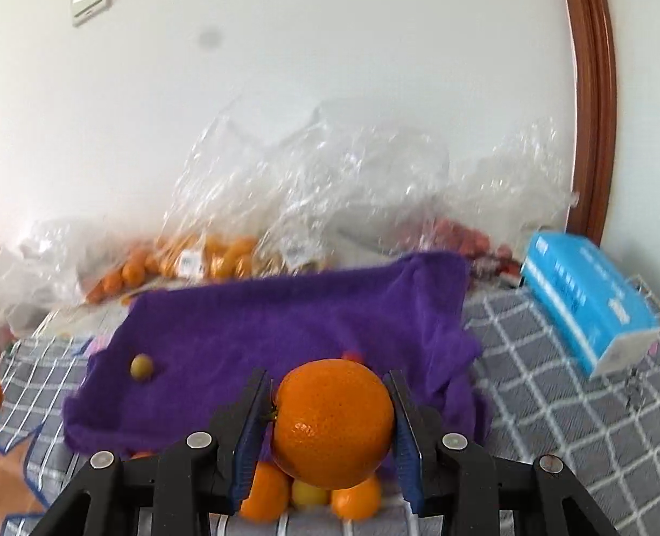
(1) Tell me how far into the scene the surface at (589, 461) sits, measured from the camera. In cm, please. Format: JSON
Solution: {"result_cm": 15.1}
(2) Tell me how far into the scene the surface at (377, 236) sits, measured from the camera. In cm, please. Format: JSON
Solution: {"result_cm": 38.1}
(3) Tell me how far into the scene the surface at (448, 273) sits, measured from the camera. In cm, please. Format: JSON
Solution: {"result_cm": 33.3}
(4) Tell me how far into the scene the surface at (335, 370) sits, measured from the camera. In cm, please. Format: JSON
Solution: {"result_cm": 9.9}
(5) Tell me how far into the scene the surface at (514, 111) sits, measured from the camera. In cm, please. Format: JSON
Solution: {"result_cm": 41.4}
